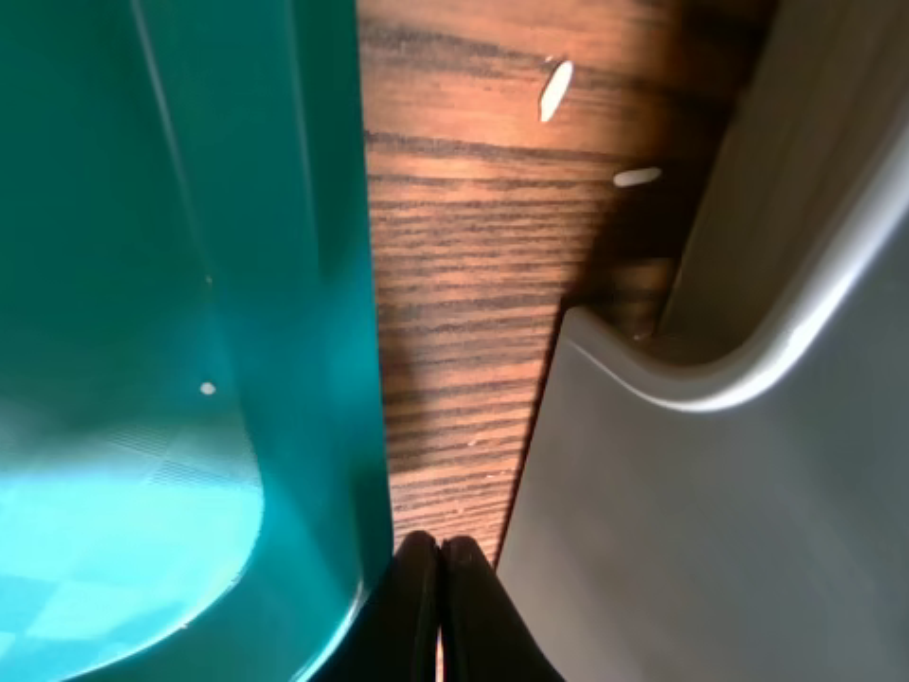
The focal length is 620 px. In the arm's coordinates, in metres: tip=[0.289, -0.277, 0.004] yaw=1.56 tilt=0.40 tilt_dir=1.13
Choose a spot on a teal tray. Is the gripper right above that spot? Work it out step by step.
Teal tray: pixel (112, 491)
Where the gripper would land: (407, 496)
Offset right in the image ≈ -0.041 m
Offset up in the image ≈ 0.018 m
Image right, in the arm's axes = (cos(yaw), sin(yaw)) = (cos(1.56), sin(1.56)) = (0.011, 1.000)
Image up, in the arm's axes = (-sin(yaw), cos(yaw)) = (-1.000, 0.011)
Move = offset right × image right + offset up × image up = -0.041 × (0.011, 1.000) + 0.018 × (-1.000, 0.011) = (-0.018, -0.041) m
Target = tip + move = (0.289, -0.277) + (-0.018, -0.041) = (0.271, -0.318) m
Length of the move = √((-0.018)² + (-0.041)²) = 0.045 m
Lined up (within 0.02 m)? 0.045 ≥ 0.02, so no
